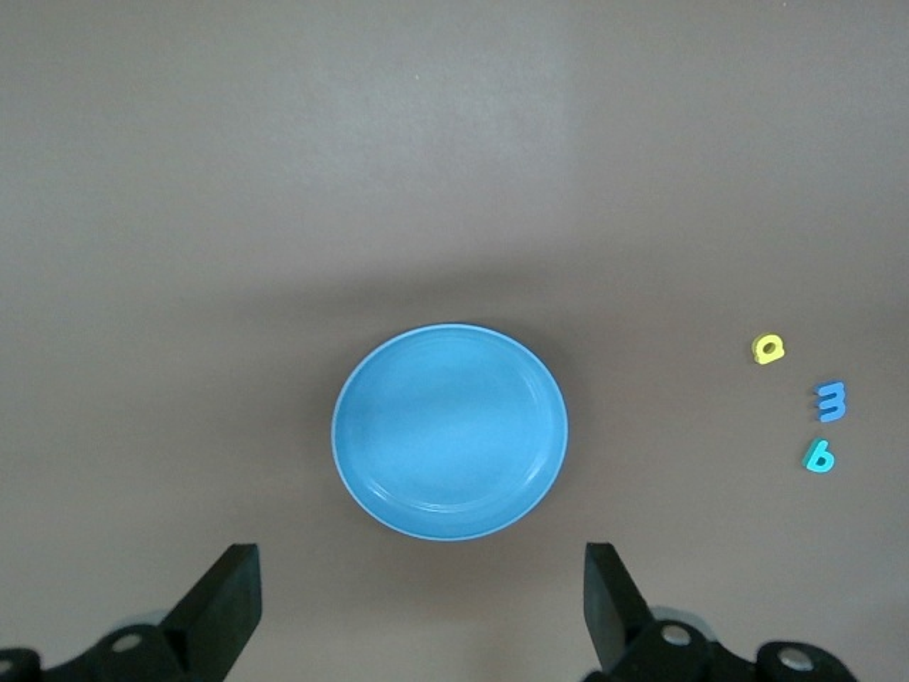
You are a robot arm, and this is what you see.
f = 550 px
Q1. How far in the gripper's pointing direction does the blue plate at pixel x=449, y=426 lie beyond the fingertips? Reply in plain English.
A1. The blue plate: 31.7 cm.

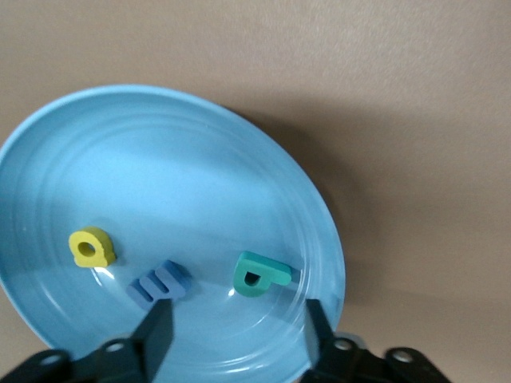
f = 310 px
Q2. How far in the gripper's pointing direction does the blue plate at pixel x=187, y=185 lie beyond the fingertips? Reply in plain English.
A2. The blue plate: 1.1 cm.

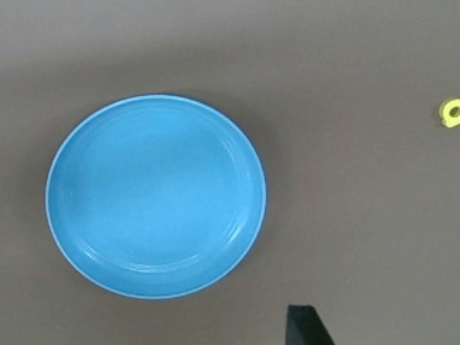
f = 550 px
Q3. How far in the gripper's pointing direction does the blue plate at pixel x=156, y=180 lie beyond the fingertips? Reply in plain English.
A3. The blue plate: 34.6 cm.

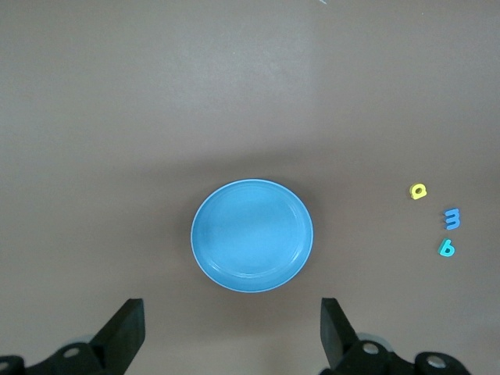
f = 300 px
Q4. How far in the gripper's pointing direction does the blue plate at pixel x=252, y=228 lie beyond the fingertips? Reply in plain English.
A4. The blue plate: 34.3 cm.

